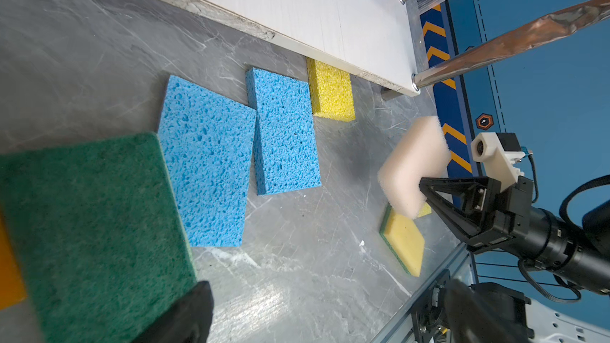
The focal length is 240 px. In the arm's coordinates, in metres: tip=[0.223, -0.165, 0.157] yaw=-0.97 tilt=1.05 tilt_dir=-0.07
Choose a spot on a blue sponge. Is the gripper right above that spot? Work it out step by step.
Blue sponge: at (207, 124)
Going straight down, the gripper lands at: (190, 264)
Gap right in the image ≈ -0.007 m (measured parallel to the ground, though from here the point appears right of the landing spot)
Gap up in the image ≈ 0.104 m
Image right, in the arm's axes = (cos(yaw), sin(yaw)) = (cos(-0.97), sin(-0.97)) = (0.565, -0.825)
Image up, in the arm's axes = (-sin(yaw), cos(yaw)) = (0.825, 0.565)
Move = gap right * image right + gap up * image up = -0.007 * (0.565, -0.825) + 0.104 * (0.825, 0.565) = (0.082, 0.065) m
Target = tip + move = (0.223, -0.165) + (0.082, 0.065) = (0.305, -0.100) m
Distance to move = sqrt(0.082^2 + 0.065^2) = 0.105 m
Lined up (within 0.02 m)? 0.105 >= 0.02, so no
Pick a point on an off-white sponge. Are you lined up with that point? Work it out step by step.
Off-white sponge: at (419, 158)
Going straight down, the gripper lands at: (190, 264)
Gap right in the image ≈ 0.197 m
Gap up in the image ≈ 0.099 m
Image right, in the arm's axes = (cos(yaw), sin(yaw)) = (cos(-0.97), sin(-0.97)) = (0.565, -0.825)
Image up, in the arm's axes = (-sin(yaw), cos(yaw)) = (0.825, 0.565)
Move = gap right * image right + gap up * image up = 0.197 * (0.565, -0.825) + 0.099 * (0.825, 0.565) = (0.193, -0.107) m
Target = tip + move = (0.223, -0.165) + (0.193, -0.107) = (0.416, -0.272) m
Distance to move = sqrt(0.193^2 + (-0.107)^2) = 0.221 m
Lined up (within 0.02 m)? 0.221 >= 0.02, so no
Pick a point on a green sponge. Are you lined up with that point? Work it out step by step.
Green sponge: at (86, 200)
Going straight down, the gripper lands at: (190, 264)
Gap right in the image ≈ -0.068 m
Gap up in the image ≈ 0.039 m
Image right, in the arm's axes = (cos(yaw), sin(yaw)) = (cos(-0.97), sin(-0.97)) = (0.565, -0.825)
Image up, in the arm's axes = (-sin(yaw), cos(yaw)) = (0.825, 0.565)
Move = gap right * image right + gap up * image up = -0.068 * (0.565, -0.825) + 0.039 * (0.825, 0.565) = (-0.006, 0.078) m
Target = tip + move = (0.223, -0.165) + (-0.006, 0.078) = (0.217, -0.087) m
Distance to move = sqrt((-0.006)^2 + 0.078^2) = 0.078 m
Lined up (within 0.02 m)? 0.078 >= 0.02, so no
